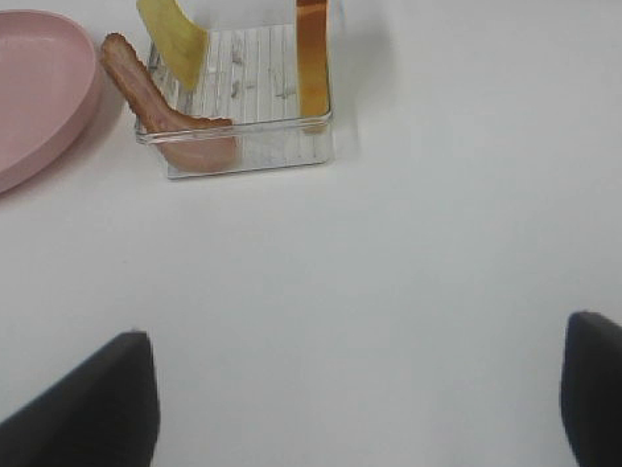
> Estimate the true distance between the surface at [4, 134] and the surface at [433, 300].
It comes to 35.1 centimeters.
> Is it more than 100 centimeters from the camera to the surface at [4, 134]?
no
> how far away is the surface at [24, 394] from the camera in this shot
That's 38.5 centimeters.
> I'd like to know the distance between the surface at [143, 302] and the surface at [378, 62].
I get 26.5 centimeters.
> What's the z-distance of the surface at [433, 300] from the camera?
38.8 centimeters.
